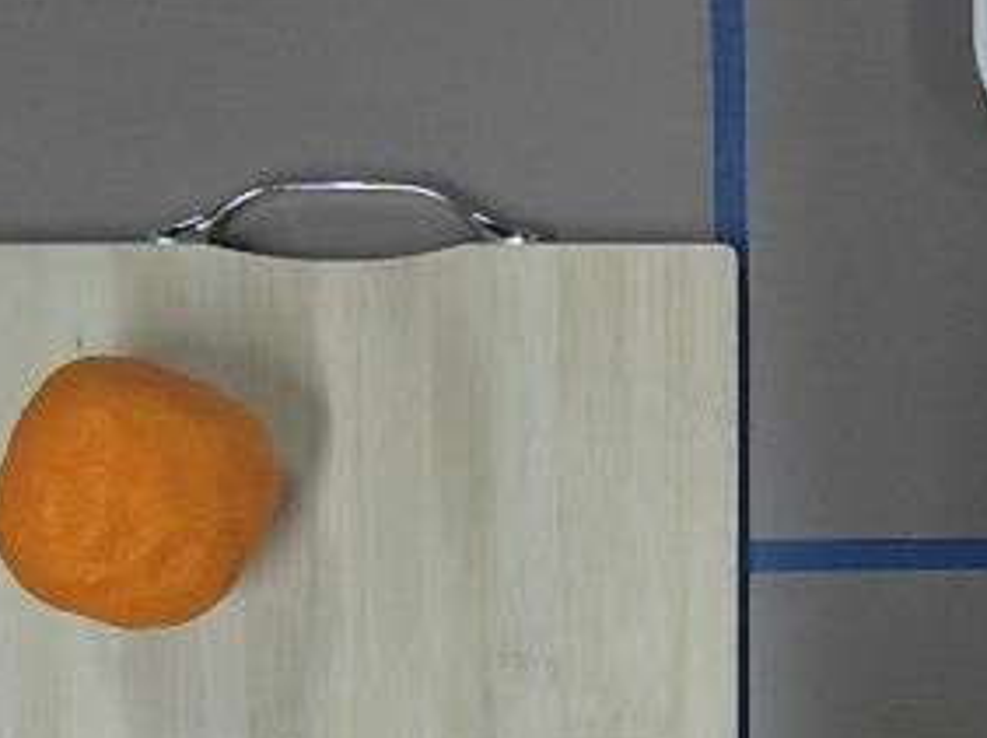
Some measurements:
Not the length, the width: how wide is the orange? 7.0 centimeters
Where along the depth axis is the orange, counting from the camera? 42.3 centimeters
